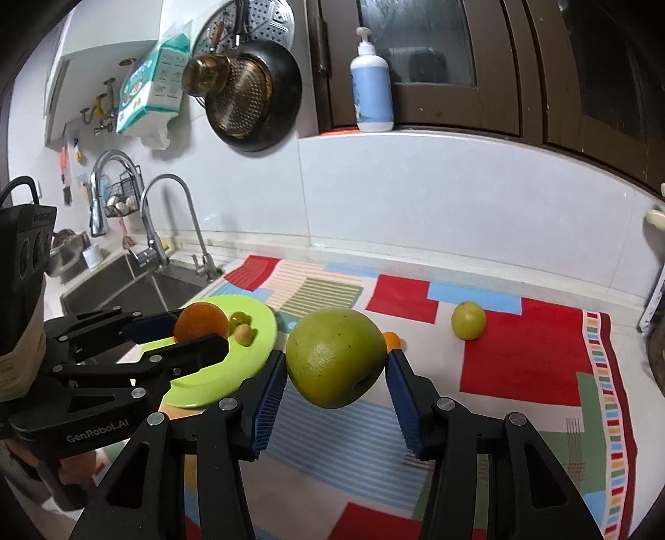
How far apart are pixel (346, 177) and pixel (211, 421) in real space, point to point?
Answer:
Roughly 39.5 cm in a straight line.
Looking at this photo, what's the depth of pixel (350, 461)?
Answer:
Maybe 19.3 cm.
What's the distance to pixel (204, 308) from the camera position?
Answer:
About 14.7 cm.
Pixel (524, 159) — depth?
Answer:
It's 25.2 cm away.
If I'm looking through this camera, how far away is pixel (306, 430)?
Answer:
The depth is 22.5 cm.
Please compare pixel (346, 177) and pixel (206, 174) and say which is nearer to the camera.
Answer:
Pixel (346, 177), I think.
